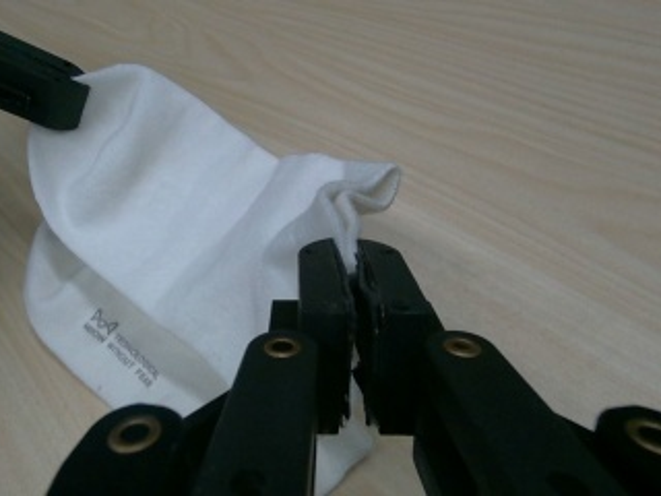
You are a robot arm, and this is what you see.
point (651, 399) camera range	154 mm.
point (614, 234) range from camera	188 mm.
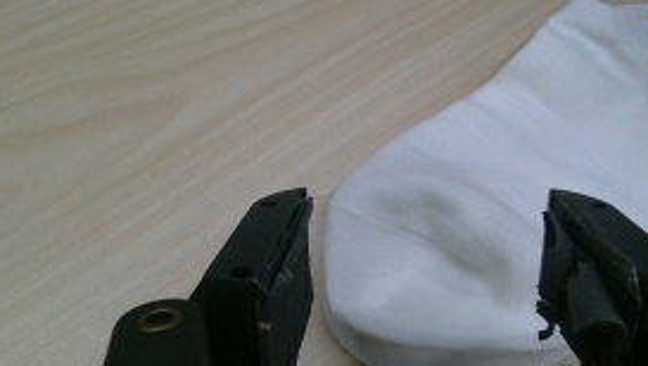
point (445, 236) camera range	127 mm.
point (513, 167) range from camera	157 mm.
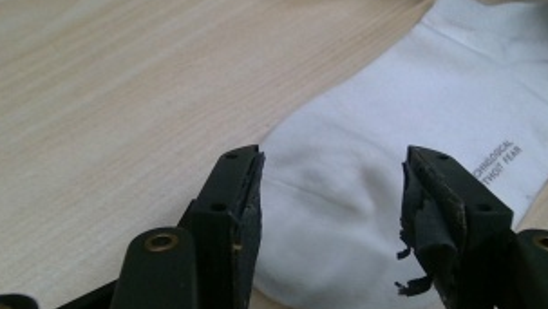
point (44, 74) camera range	147 mm.
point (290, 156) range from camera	139 mm.
